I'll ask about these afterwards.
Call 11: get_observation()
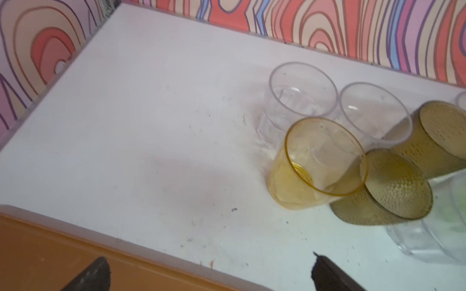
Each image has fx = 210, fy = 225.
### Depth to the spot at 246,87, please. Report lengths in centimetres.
37.6

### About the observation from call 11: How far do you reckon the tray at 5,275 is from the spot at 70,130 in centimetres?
17.0

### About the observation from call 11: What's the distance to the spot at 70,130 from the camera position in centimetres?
27.8

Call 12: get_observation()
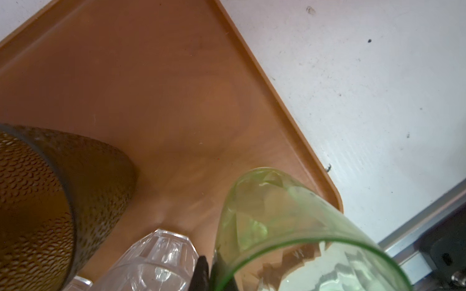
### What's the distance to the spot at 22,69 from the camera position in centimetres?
15.5

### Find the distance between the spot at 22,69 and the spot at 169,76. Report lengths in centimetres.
12.0

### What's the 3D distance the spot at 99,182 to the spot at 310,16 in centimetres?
18.9

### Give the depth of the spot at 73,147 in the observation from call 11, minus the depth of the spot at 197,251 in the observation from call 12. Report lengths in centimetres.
9.2

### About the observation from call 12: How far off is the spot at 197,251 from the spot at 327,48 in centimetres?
19.1

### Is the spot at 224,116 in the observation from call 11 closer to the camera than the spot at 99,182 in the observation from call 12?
no

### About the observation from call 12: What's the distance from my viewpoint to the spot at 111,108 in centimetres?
16.3

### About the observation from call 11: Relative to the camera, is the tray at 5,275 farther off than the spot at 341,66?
no

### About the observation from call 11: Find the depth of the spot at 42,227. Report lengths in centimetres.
21.4

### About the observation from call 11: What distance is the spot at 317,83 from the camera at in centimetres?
29.8

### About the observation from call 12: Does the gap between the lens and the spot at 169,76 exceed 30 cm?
no

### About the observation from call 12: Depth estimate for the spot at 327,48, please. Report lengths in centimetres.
18.2

